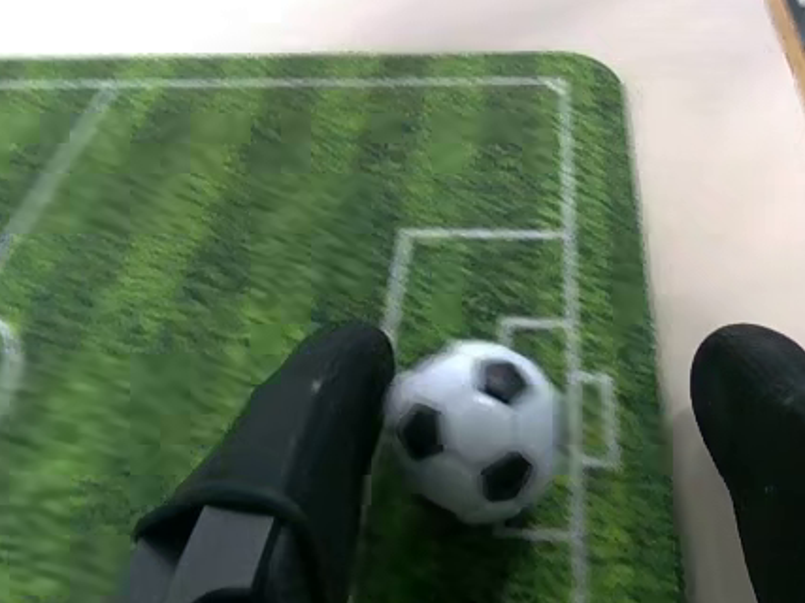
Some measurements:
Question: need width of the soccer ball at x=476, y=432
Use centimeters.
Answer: 2.1 cm

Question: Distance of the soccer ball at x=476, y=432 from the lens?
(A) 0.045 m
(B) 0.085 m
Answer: B

